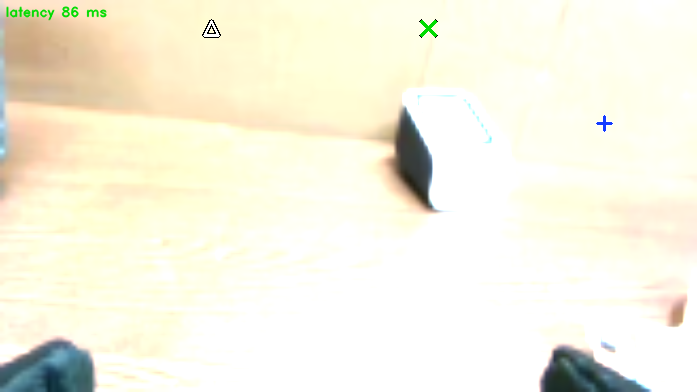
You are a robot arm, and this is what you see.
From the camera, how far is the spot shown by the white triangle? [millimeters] 555
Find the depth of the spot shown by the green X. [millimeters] 572
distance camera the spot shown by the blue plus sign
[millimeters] 649
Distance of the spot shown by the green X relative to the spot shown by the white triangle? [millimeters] 257
